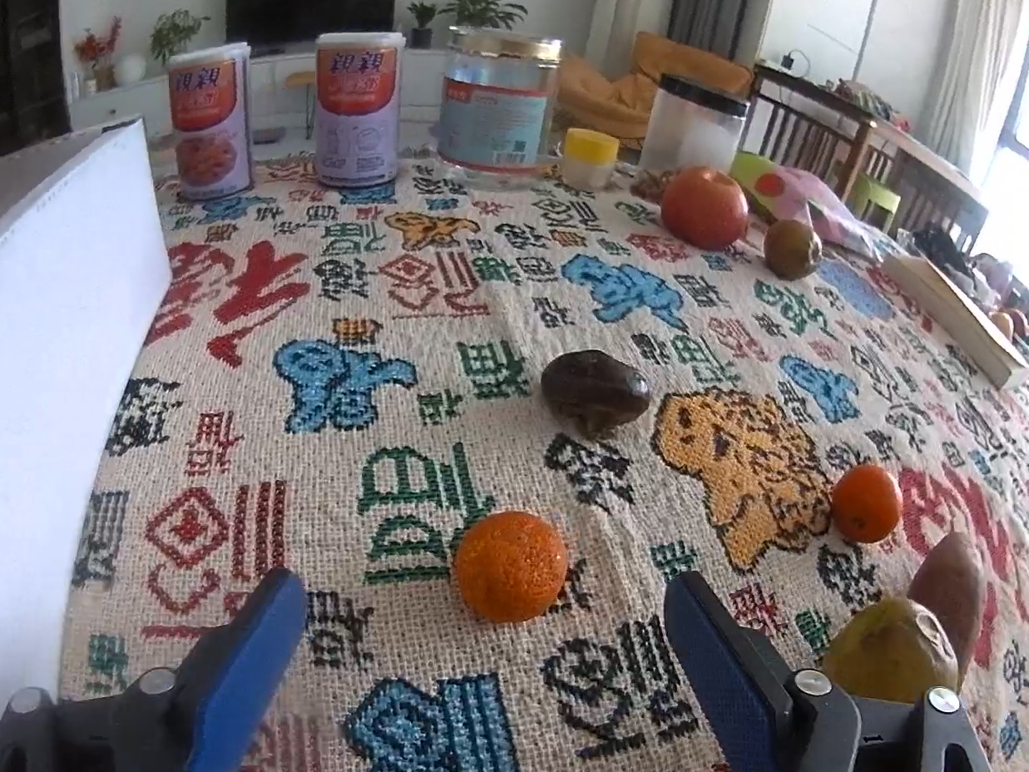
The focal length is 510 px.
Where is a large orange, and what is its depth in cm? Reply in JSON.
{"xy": [511, 566], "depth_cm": 13.5}
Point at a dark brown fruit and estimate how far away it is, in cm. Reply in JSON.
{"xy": [594, 392], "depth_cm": 18.4}
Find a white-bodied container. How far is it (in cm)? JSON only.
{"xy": [692, 128], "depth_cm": 35.2}
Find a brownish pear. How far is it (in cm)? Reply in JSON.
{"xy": [792, 249], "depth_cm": 32.5}
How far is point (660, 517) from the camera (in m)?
0.177
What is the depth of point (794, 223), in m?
0.323
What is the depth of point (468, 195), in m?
0.356
